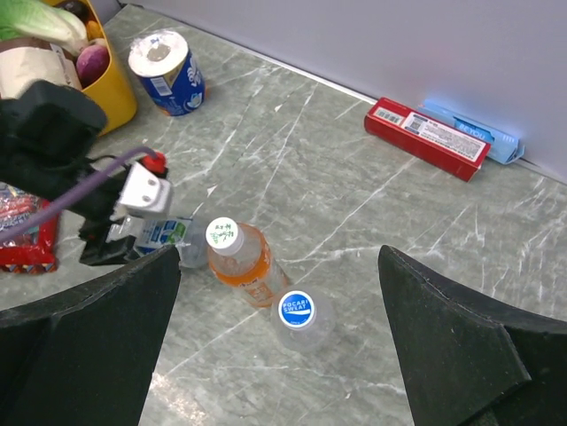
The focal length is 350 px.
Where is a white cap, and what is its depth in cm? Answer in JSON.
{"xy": [225, 235], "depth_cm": 30.1}
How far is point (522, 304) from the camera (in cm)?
45.7
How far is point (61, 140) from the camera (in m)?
0.333
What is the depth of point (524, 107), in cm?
47.9
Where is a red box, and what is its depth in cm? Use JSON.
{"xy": [459, 154], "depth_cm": 51.0}
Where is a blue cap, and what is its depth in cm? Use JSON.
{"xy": [296, 308], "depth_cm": 28.1}
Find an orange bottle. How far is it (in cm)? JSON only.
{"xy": [243, 264], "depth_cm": 32.4}
